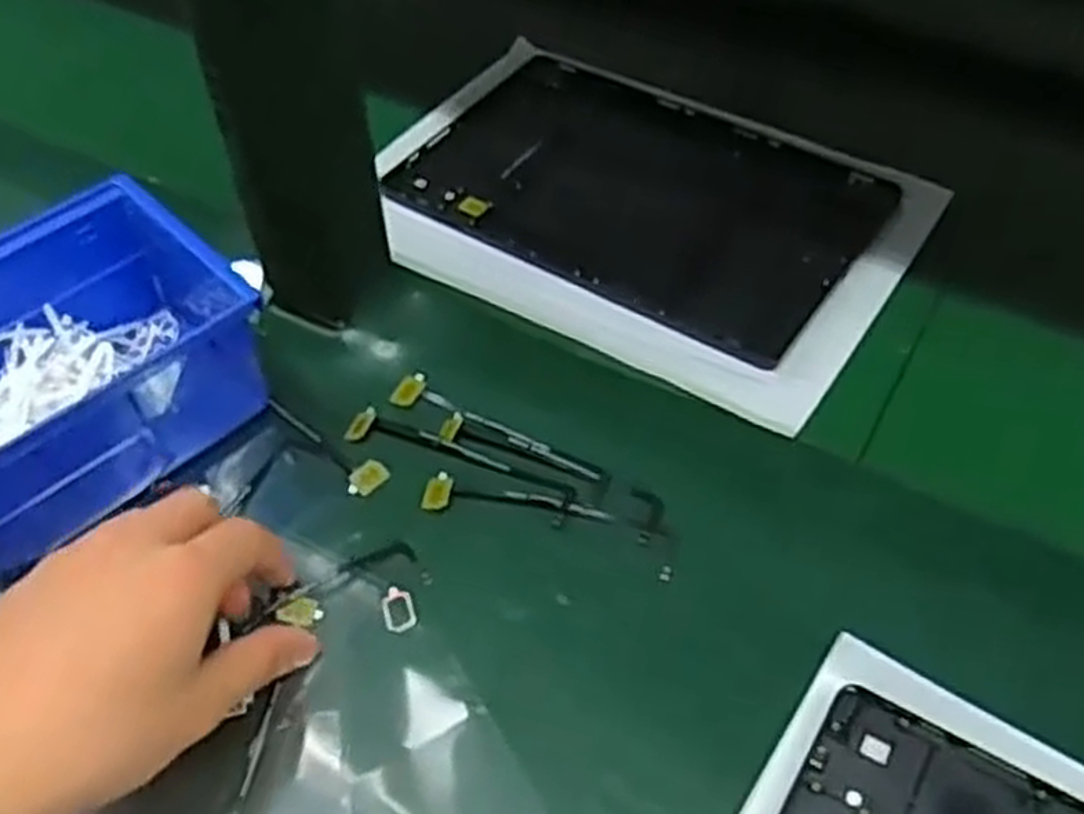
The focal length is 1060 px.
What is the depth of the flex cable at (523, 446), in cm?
44.3
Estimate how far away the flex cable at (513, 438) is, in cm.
45.1
